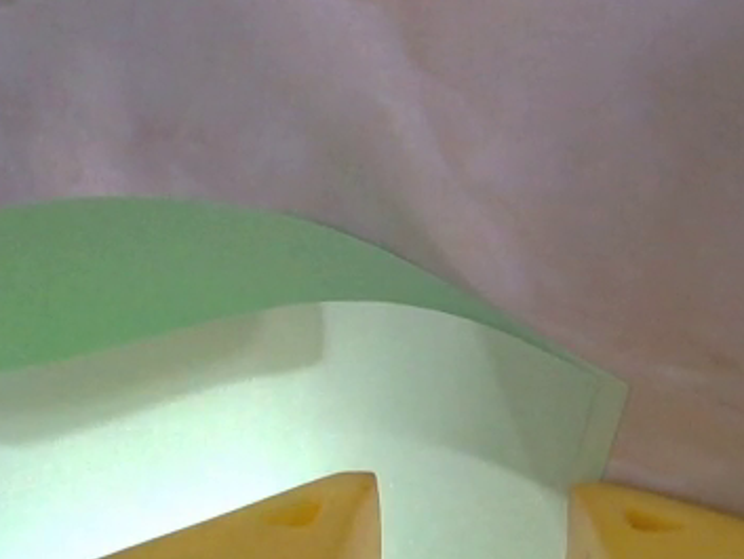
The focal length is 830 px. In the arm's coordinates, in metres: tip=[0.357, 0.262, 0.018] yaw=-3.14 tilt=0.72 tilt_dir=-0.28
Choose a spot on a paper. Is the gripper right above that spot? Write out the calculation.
Paper: at (26, 467)
Spot straight below the gripper: (501, 498)
Offset right in the picture ≈ -0.044 m
Offset up in the picture ≈ 0.003 m
Picture right, in the arm's axes = (cos(yaw), sin(yaw)) = (cos(-3.14), sin(-3.14)) = (-1.000, -0.002)
Picture up, in the arm's axes = (-sin(yaw), cos(yaw)) = (0.002, -1.000)
Move = offset right * picture right + offset up * picture up = -0.044 * (-1.000, -0.002) + 0.003 * (0.002, -1.000) = (0.044, -0.003) m
Goal = tip + move = (0.357, 0.262) + (0.044, -0.003) = (0.401, 0.259) m
Distance to move = sqrt(0.044^2 + (-0.003)^2) = 0.044 m
Lined up (within 0.02 m)? 0.044 >= 0.02, so no
